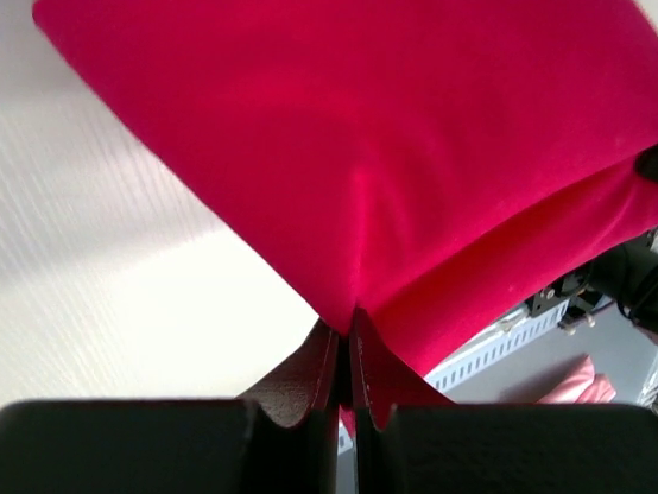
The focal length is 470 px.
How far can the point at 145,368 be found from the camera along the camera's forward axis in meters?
0.293

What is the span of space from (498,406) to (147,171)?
233mm

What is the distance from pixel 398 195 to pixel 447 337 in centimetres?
5.2

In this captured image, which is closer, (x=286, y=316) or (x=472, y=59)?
(x=472, y=59)

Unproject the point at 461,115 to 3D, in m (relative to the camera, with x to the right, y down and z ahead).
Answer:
(0.043, -0.043, 0.152)

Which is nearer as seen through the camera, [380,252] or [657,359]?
[380,252]

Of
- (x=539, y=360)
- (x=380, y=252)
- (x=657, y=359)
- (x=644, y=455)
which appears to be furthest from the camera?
(x=657, y=359)

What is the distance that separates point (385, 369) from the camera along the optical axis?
0.297ft

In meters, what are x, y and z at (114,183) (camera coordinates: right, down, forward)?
(-0.105, -0.031, 0.232)

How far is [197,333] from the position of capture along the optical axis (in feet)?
0.975

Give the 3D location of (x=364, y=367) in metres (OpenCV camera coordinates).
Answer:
(0.006, 0.024, 0.092)

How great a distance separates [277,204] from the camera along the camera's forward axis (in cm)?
13.7

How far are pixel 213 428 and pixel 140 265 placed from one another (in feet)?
0.805

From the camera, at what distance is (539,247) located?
16.5 centimetres

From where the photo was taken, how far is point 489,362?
48.6 cm

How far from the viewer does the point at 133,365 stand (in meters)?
0.288

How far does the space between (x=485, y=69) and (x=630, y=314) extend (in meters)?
0.391

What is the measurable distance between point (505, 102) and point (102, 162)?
180 millimetres

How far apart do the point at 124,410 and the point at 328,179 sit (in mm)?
110

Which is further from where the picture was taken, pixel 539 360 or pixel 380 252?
pixel 539 360

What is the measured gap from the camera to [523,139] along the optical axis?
155 millimetres

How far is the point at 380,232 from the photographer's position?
0.141 metres

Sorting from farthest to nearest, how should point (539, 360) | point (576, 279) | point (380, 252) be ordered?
1. point (539, 360)
2. point (576, 279)
3. point (380, 252)
